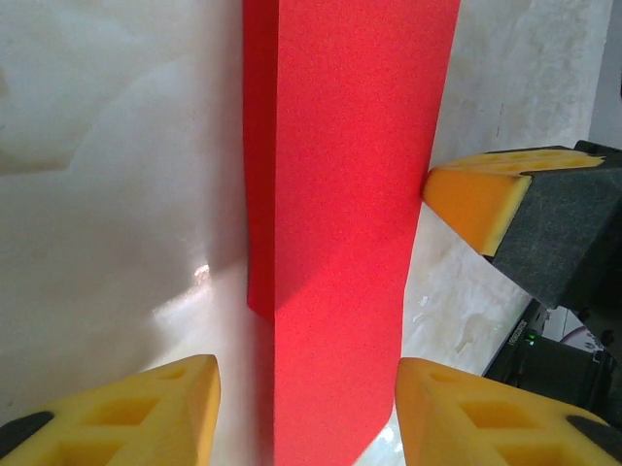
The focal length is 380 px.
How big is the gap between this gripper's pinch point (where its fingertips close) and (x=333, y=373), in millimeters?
57

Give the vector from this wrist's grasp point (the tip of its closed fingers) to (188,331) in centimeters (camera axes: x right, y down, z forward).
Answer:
(-3.3, -0.8, 1.1)

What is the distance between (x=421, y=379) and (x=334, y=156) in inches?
2.67

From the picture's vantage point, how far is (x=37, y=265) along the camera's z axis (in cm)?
7.6

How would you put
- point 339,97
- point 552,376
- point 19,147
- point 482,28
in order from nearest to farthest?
point 19,147, point 339,97, point 482,28, point 552,376

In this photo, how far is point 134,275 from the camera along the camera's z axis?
0.297ft

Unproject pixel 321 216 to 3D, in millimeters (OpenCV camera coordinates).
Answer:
(5, -6, 118)

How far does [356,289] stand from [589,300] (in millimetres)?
96

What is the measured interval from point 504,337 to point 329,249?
0.334 m

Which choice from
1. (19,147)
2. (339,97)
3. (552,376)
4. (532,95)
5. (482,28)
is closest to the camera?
(19,147)

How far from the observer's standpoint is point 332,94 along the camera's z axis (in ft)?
0.359

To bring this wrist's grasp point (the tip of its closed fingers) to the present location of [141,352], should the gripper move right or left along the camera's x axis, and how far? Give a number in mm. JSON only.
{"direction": "left", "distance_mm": 42}

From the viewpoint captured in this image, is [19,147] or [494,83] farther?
[494,83]

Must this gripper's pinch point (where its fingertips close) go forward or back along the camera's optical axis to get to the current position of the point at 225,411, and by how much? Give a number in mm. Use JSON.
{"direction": "forward", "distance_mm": 28}

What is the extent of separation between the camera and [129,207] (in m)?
0.086

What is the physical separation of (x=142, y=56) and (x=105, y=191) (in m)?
0.030

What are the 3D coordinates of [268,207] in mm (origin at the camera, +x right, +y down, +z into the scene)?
(-10, -8, 104)

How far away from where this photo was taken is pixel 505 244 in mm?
143

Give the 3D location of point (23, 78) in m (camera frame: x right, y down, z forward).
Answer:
(-0.050, -0.028, 0.068)

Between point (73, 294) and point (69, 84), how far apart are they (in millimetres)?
43

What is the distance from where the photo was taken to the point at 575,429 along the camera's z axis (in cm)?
6.0

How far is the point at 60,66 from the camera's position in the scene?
71 millimetres

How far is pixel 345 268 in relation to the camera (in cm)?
13.6

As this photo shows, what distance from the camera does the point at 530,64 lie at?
0.864 ft

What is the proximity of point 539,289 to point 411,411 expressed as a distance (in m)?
0.095

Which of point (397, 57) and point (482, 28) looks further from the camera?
point (482, 28)
